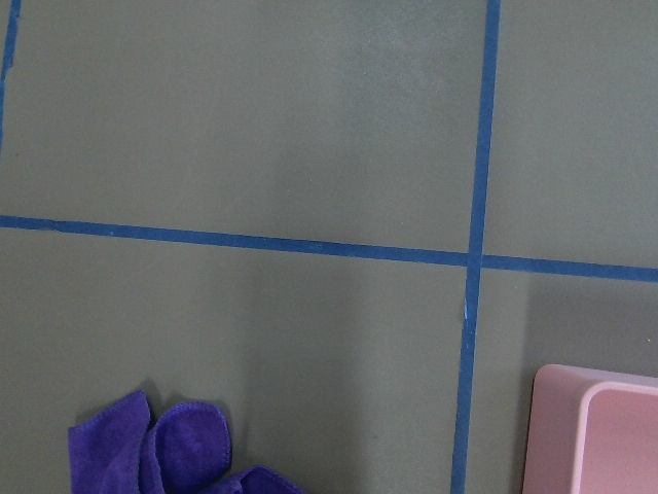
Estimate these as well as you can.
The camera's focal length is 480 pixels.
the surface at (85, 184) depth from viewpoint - 15 inches.
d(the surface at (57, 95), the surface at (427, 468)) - 17 inches.
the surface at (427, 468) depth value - 14 inches.
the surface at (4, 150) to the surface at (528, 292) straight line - 17 inches.
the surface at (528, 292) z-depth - 14 inches.
